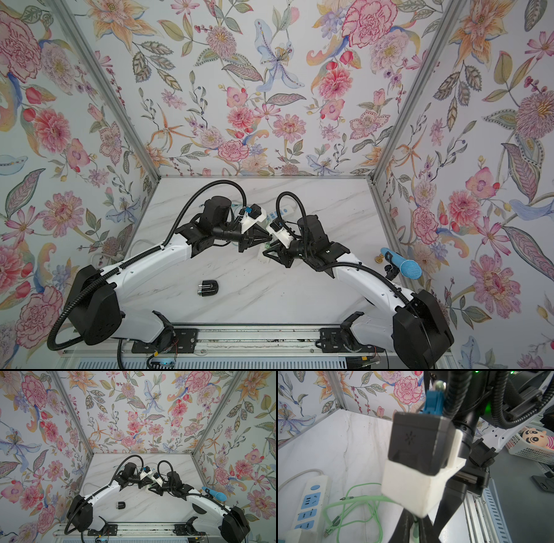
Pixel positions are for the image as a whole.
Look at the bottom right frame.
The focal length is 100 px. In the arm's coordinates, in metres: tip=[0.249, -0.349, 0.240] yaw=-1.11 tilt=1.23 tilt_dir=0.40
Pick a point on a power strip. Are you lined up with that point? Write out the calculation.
Power strip: at (307, 505)
Spot straight below the gripper: (401, 536)
Offset right in the picture ≈ -0.242 m
Offset up in the picture ≈ 0.052 m
Picture right, in the arm's axes = (cos(yaw), sin(yaw)) = (cos(-1.11), sin(-1.11)) = (0.445, -0.896)
Picture up, in the arm's axes = (-sin(yaw), cos(yaw)) = (0.896, 0.445)
Move = offset right × picture right + offset up × picture up = -0.242 × (0.445, -0.896) + 0.052 × (0.896, 0.445) = (-0.061, 0.240) m
New position = tip + move = (0.249, -0.349) + (-0.061, 0.240) = (0.188, -0.109) m
Length of the move = √((-0.061)² + 0.240²) = 0.248 m
Lined up (within 0.02 m)? 0.248 ≥ 0.02, so no
